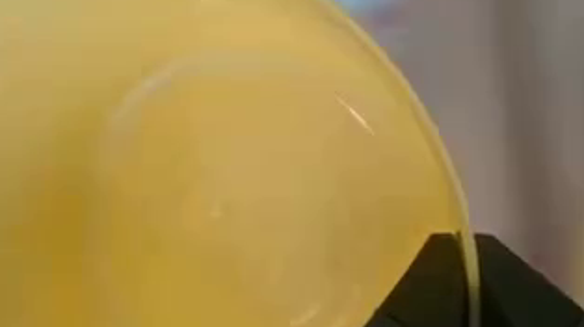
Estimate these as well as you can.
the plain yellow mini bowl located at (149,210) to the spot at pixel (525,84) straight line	13.1 inches
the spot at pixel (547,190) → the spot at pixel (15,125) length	13.9 inches
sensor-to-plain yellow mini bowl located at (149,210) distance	6.3 inches
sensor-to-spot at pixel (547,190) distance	15.9 inches
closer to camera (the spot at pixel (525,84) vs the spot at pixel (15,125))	the spot at pixel (15,125)
